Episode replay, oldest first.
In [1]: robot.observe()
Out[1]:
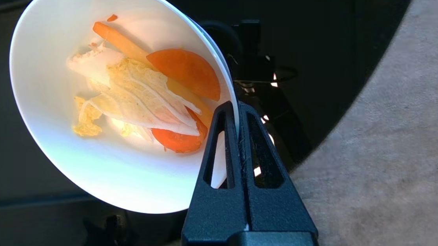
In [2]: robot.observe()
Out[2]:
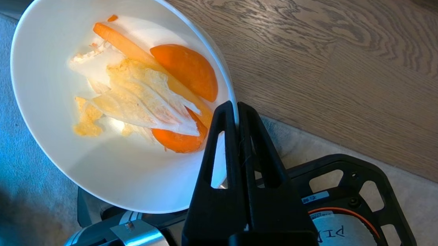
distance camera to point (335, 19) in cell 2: 658 millimetres
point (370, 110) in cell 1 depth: 689 millimetres
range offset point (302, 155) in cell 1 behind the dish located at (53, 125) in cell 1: 138 millimetres
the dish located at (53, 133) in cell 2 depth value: 145 millimetres
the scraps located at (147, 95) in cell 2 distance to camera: 145 millimetres
